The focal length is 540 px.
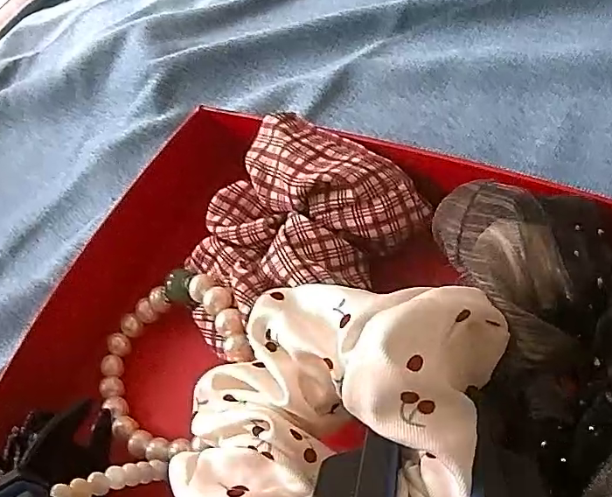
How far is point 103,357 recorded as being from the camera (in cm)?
19.2

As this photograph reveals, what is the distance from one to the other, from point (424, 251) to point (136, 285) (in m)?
0.111

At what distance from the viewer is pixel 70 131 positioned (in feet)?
1.058

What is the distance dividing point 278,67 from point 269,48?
0.57 inches

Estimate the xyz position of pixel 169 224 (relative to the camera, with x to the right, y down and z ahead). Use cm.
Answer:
(-5.6, -1.0, 21.2)

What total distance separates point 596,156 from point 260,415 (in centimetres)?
15.7

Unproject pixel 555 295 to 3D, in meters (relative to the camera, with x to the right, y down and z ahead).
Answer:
(0.054, 0.010, 0.107)

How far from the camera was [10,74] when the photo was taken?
1.338 feet

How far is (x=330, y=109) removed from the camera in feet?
0.779

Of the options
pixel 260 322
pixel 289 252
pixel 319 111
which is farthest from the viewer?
pixel 319 111

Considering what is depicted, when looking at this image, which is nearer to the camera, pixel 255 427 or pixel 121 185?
pixel 255 427

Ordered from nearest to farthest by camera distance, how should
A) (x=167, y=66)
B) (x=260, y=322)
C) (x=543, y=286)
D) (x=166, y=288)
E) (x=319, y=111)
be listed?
1. (x=543, y=286)
2. (x=260, y=322)
3. (x=166, y=288)
4. (x=319, y=111)
5. (x=167, y=66)

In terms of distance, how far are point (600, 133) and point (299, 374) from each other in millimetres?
155

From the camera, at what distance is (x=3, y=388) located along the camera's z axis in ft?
0.548

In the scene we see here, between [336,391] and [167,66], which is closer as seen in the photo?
[336,391]

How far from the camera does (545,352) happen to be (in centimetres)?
10.3

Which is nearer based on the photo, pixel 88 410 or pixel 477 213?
pixel 477 213

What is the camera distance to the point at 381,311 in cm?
10.4

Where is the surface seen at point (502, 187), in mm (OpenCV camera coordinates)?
(47, -15, 124)

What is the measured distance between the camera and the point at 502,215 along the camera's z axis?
0.116 meters

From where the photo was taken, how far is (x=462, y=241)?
0.120 metres

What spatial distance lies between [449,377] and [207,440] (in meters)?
0.060

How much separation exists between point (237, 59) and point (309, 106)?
0.066m
